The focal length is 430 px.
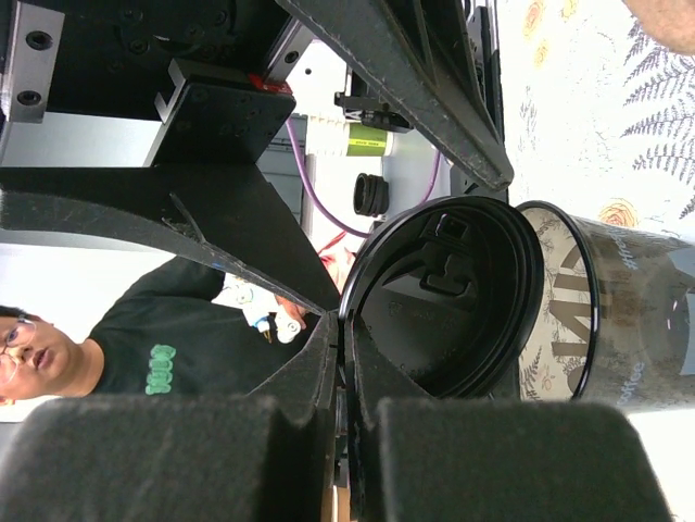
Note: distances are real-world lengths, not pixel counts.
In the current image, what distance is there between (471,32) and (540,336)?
0.349 metres

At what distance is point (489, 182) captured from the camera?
120 mm

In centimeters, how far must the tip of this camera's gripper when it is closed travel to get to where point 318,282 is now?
3.2

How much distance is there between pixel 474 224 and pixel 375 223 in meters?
0.762

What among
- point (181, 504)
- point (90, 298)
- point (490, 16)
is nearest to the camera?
point (181, 504)

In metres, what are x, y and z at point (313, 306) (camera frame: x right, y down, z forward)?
(-0.014, 0.016, 0.170)

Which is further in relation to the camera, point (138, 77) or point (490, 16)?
point (490, 16)

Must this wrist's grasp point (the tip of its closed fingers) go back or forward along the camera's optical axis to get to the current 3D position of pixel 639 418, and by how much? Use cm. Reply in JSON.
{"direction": "forward", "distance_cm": 7.2}

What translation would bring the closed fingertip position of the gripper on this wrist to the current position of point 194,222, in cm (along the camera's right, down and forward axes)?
(-5.4, -3.5, 0.6)

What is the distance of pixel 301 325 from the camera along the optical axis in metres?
1.009

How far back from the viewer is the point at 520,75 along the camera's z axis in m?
0.371

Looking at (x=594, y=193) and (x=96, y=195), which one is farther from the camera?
(x=594, y=193)

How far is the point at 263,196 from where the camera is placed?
186mm

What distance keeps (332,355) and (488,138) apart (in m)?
0.071

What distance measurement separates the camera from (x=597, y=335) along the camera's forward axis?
5.23 inches

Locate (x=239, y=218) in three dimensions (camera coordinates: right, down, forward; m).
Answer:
(-0.043, -0.019, 0.170)

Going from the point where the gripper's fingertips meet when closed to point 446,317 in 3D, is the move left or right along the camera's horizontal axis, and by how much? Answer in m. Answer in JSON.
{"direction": "right", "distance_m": 0.040}

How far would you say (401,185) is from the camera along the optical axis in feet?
2.591

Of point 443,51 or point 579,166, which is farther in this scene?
point 579,166

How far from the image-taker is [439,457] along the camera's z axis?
3.1 cm

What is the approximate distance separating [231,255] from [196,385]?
3.109 feet

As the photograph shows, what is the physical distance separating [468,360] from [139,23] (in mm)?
158

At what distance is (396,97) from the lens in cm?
10.6

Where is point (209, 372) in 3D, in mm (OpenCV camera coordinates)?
(-331, 254, 1013)

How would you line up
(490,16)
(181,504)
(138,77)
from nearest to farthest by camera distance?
(181,504), (138,77), (490,16)

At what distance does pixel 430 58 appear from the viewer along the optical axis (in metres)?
0.112

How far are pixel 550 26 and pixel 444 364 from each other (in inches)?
11.87
